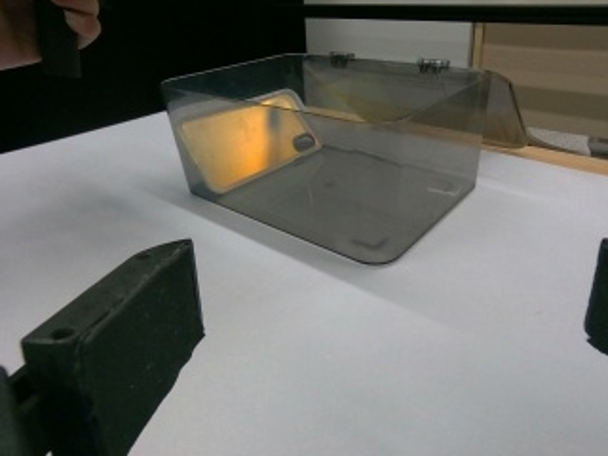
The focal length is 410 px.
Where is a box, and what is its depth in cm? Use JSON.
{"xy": [327, 141], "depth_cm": 24.5}
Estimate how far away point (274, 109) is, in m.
0.259
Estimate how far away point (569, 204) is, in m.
0.342
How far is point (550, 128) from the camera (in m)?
1.398
